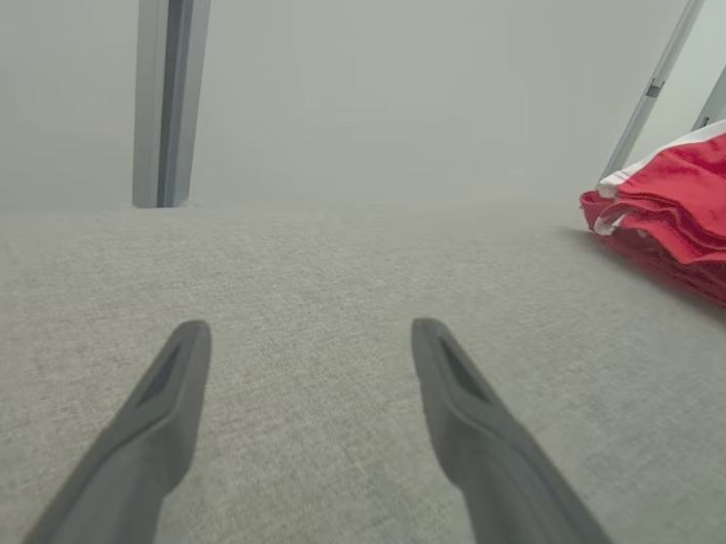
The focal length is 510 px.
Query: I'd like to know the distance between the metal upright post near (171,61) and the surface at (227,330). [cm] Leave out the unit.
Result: 42.9
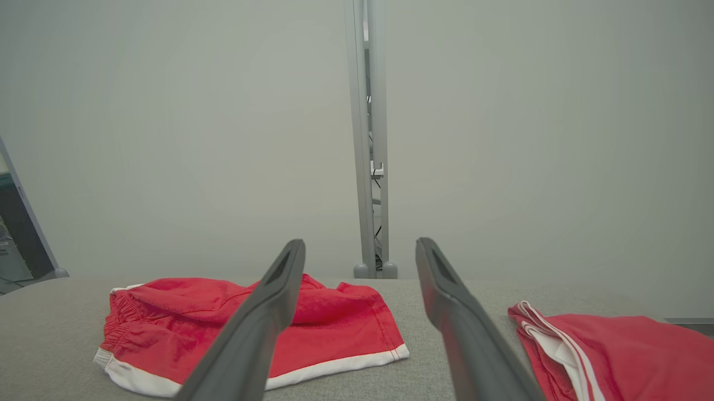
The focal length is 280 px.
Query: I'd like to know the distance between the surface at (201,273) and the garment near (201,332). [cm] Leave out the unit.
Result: 54.5
